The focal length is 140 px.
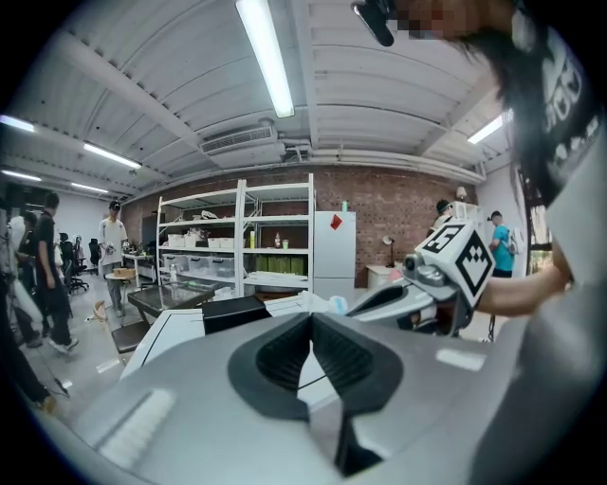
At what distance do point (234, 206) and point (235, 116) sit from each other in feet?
5.130

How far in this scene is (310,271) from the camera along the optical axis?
1.758 m

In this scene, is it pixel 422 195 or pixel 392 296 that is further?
pixel 422 195

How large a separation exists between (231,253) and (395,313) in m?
2.644

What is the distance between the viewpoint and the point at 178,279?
6.344ft

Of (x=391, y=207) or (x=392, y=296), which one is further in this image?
(x=391, y=207)

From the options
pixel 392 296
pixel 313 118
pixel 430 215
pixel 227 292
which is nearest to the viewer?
pixel 392 296

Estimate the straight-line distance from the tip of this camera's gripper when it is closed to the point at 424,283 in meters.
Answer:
0.140

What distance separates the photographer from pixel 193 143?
1714 millimetres

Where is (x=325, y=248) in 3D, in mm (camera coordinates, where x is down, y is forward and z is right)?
(86, 1792, 257)

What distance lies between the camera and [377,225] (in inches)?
91.30

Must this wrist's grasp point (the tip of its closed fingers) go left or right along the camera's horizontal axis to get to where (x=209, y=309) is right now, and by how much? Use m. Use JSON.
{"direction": "left", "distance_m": 0.382}

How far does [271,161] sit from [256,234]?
1.354 meters

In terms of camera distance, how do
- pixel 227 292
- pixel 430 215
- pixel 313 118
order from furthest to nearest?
1. pixel 430 215
2. pixel 227 292
3. pixel 313 118

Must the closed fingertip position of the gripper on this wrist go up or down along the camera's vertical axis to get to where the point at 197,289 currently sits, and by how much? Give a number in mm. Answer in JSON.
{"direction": "down", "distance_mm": 418}

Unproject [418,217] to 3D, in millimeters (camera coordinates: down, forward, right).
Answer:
(-458, 2243, 2108)

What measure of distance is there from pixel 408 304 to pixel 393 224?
2621mm

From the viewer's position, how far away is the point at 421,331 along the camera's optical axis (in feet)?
0.410

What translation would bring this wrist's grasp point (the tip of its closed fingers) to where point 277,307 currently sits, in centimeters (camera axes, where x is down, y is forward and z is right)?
(29.3, 59.8, -15.6)

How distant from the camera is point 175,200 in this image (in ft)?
6.739

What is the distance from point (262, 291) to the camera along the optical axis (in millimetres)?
2312

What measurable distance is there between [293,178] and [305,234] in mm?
1065

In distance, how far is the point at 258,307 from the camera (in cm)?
53.7

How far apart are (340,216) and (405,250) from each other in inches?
59.56

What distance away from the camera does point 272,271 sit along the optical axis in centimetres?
204.0

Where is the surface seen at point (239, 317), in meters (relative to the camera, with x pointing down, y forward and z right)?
(0.290, 0.479, -0.251)

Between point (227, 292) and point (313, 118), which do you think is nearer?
point (313, 118)
